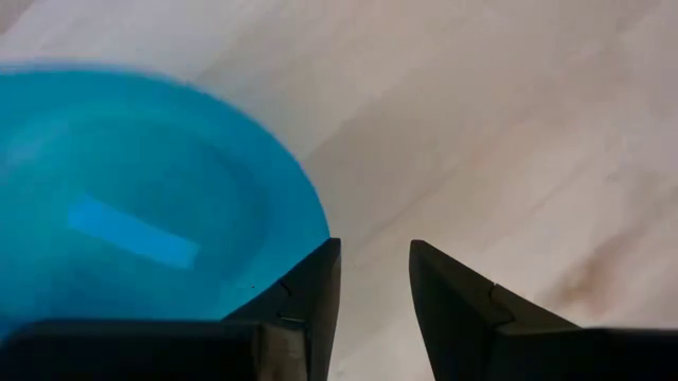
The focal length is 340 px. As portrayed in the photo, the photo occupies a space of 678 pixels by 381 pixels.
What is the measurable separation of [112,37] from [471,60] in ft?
0.439

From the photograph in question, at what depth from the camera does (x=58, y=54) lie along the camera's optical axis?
4.50 inches

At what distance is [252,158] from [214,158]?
0.015 meters

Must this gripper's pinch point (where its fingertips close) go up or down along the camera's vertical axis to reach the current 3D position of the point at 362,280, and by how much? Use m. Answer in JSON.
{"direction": "down", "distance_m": 0.023}

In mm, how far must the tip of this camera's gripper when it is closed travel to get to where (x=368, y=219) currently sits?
47

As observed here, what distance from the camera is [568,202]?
17.3cm

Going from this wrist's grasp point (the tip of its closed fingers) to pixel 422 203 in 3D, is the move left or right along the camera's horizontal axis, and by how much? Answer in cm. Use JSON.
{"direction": "right", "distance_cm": 2.7}

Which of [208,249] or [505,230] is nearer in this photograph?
[208,249]

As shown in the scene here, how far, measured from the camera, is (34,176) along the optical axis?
12.6 centimetres

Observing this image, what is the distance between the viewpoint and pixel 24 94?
116 millimetres

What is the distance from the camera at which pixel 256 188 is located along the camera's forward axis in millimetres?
142

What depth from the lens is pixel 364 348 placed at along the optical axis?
0.595ft

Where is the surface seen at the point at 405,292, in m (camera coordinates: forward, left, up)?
(0.174, -0.032, -0.050)

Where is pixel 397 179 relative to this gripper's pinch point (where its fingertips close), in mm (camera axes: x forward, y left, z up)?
(42, -15, 26)

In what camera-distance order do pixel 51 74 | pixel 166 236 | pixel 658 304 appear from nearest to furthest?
pixel 51 74 < pixel 166 236 < pixel 658 304

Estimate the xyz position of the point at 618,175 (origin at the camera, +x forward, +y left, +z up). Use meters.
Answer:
(0.173, -0.141, 0.010)

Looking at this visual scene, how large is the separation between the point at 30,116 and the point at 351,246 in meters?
0.131

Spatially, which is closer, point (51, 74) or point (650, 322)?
point (51, 74)

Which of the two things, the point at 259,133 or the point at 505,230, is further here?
the point at 505,230

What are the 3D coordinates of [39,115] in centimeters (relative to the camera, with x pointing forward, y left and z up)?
(11.9, 10.6, 2.8)

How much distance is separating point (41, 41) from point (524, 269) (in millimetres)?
228

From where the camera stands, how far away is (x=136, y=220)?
0.454ft

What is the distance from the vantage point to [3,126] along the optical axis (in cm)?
11.8

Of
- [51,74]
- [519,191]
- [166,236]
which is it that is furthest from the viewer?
[519,191]

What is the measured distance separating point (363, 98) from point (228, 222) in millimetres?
77

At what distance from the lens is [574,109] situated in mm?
156
